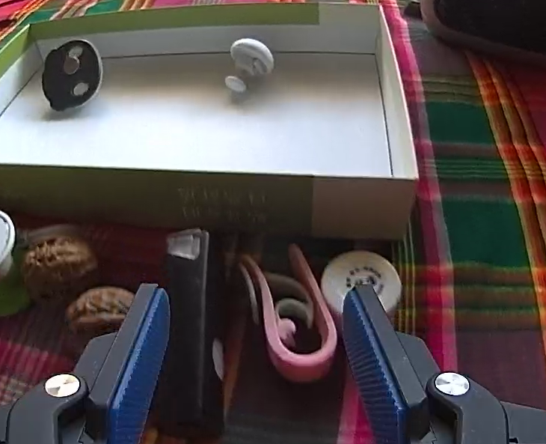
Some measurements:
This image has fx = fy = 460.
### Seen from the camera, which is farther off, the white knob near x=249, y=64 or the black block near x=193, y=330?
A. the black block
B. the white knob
B

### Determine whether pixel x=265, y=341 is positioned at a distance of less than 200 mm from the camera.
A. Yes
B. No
A

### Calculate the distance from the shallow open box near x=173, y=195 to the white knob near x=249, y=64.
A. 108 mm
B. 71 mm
A

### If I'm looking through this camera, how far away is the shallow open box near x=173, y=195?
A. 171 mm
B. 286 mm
A

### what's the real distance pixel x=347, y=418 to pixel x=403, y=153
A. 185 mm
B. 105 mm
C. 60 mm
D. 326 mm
B

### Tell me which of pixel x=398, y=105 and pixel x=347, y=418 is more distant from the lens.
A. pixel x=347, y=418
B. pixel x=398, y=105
B

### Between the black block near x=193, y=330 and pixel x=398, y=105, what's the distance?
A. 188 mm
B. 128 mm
B

